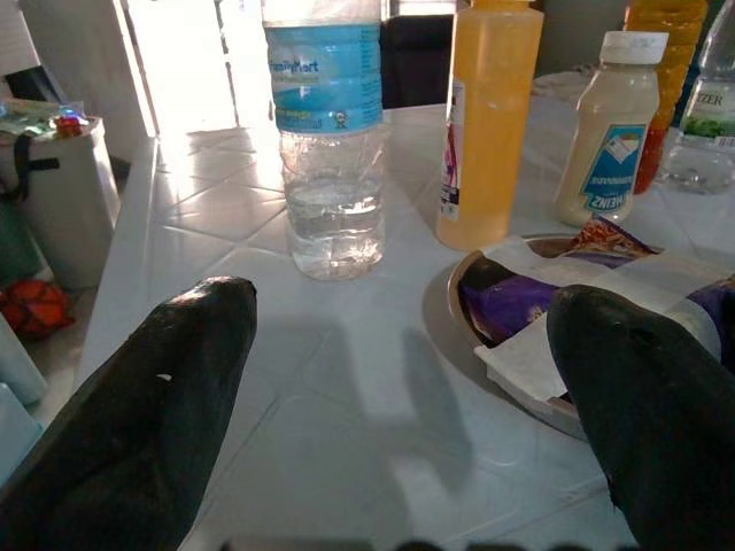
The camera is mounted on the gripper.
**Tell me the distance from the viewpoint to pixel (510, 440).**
In camera coordinates, pixel (510, 440) has a depth of 18.7 cm.

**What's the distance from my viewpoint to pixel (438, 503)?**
Along the camera's viewing axis, pixel (438, 503) is 16.4 cm out.

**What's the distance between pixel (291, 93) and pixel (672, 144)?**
The real-world distance between pixel (291, 93) and pixel (672, 144) is approximately 38.6 cm.

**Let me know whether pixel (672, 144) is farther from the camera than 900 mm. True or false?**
False

